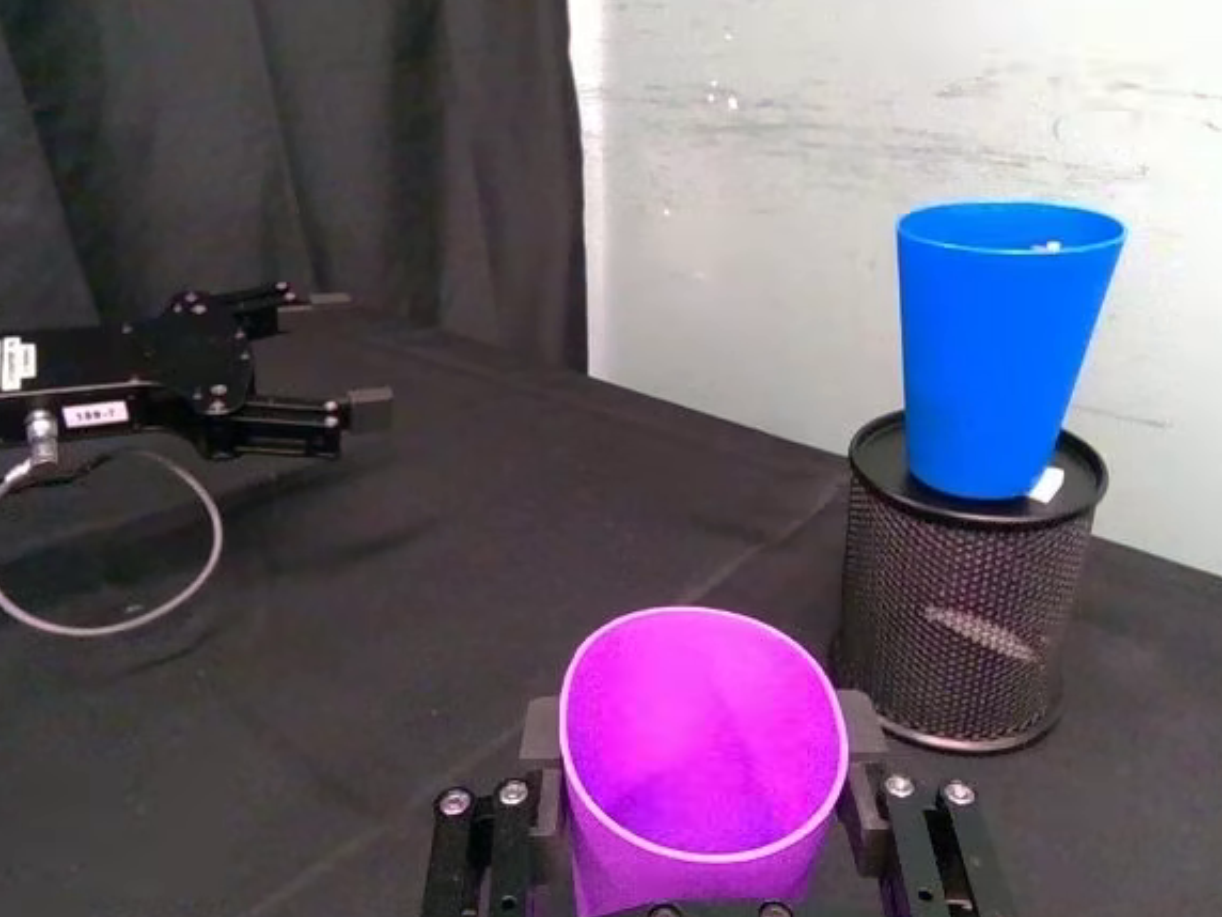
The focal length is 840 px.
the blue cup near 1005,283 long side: 0.095m
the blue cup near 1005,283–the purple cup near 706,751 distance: 0.146m
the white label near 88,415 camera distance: 0.326m
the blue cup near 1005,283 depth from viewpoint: 0.224m
